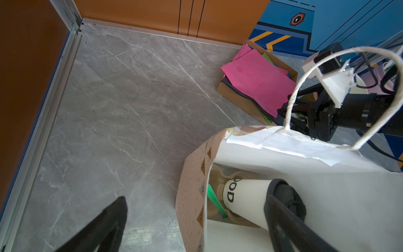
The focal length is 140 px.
**Question:** What's the sideways correction so the jaws line up with the pulp carrier near [217, 174]? Roughly is fine. Don't use digits.
**Answer:** right: six centimetres

**Question:** How far sideways must you move the gripper to be aligned with the green straw near [215, 203]? Roughly is fine. Don't use digits.
**Answer:** right: four centimetres

**Question:** Guess how far the green straw near [215, 203] is from the lens. Roughly is fine. Don't use digits.
**Answer:** thirty centimetres

**Question:** What forward distance along the approach axis separates the fingertips from the pulp carrier near [217, 174]? Roughly is fine. Don't use digits.
**Answer:** nineteen centimetres

